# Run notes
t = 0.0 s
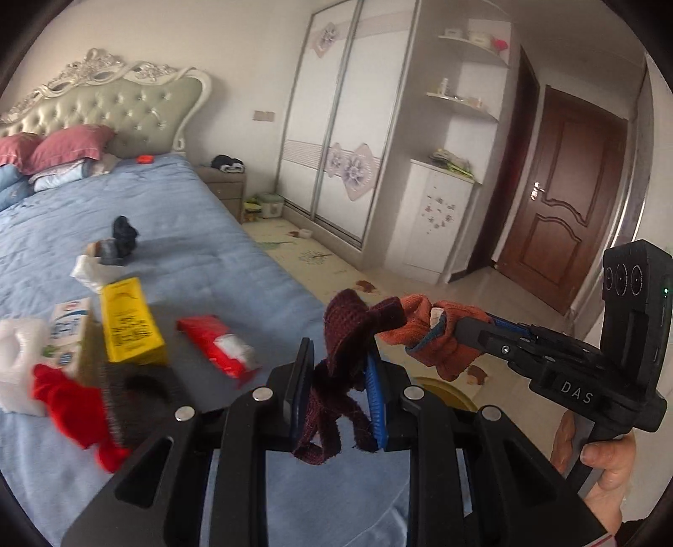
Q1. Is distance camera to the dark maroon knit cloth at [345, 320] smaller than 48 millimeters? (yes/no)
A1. No

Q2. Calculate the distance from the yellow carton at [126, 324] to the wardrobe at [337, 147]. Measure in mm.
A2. 1727

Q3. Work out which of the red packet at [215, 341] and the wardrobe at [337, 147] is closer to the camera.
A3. red packet

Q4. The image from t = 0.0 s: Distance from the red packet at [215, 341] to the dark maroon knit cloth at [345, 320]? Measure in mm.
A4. 140

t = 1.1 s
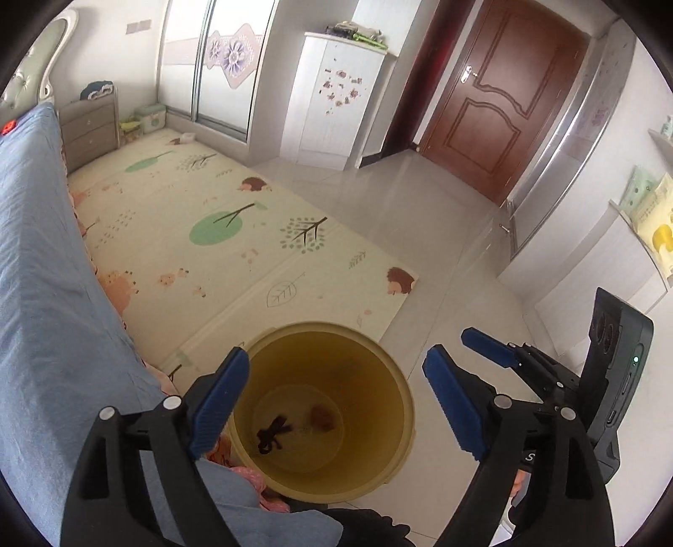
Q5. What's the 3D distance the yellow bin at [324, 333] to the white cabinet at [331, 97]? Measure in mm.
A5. 1139

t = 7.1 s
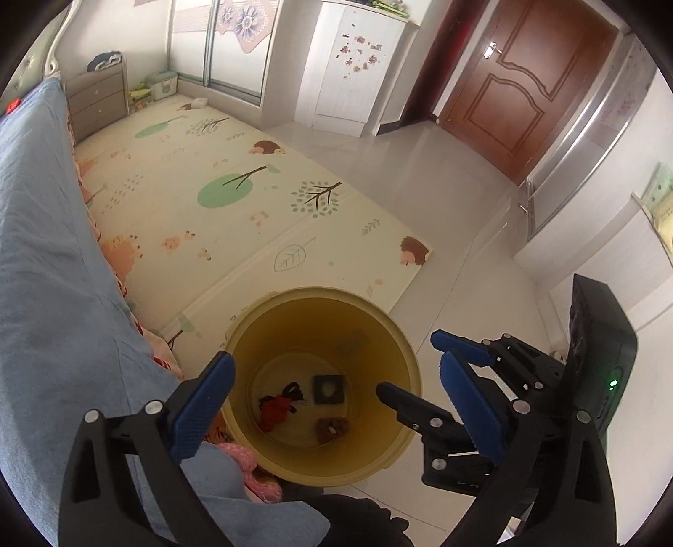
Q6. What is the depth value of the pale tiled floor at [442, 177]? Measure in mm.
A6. 1277

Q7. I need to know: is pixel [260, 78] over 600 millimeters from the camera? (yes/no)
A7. Yes

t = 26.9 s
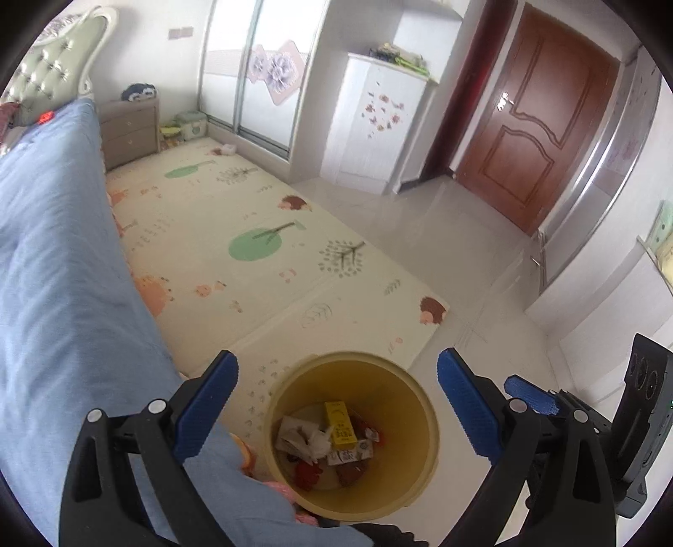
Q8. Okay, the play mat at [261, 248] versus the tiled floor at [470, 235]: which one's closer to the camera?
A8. play mat

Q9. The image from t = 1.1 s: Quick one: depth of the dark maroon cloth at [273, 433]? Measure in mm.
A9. 492

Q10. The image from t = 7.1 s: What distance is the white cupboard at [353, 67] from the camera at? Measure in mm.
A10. 893

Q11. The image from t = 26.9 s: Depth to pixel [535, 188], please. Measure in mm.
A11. 1581

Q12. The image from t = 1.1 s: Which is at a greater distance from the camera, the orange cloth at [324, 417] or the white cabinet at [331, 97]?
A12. white cabinet

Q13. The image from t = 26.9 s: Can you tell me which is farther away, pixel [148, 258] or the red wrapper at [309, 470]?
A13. pixel [148, 258]

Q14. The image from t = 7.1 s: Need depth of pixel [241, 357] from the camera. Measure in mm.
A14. 364

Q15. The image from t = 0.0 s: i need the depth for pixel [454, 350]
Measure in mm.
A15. 158

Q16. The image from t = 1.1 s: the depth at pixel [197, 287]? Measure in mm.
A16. 672

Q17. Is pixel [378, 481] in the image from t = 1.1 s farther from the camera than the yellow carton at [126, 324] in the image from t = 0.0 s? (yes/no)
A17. Yes

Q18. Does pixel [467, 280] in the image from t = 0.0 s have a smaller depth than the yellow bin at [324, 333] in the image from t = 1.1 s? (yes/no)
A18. No

